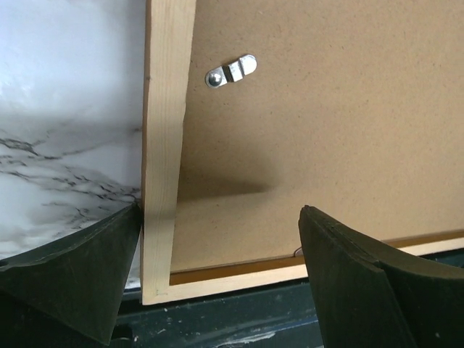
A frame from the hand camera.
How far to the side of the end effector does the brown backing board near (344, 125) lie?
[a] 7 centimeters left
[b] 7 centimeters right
b

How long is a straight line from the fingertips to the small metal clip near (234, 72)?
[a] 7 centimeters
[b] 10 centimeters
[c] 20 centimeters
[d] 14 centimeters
a

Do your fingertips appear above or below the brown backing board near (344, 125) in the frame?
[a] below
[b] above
a

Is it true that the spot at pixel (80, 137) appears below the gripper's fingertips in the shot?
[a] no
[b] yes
a

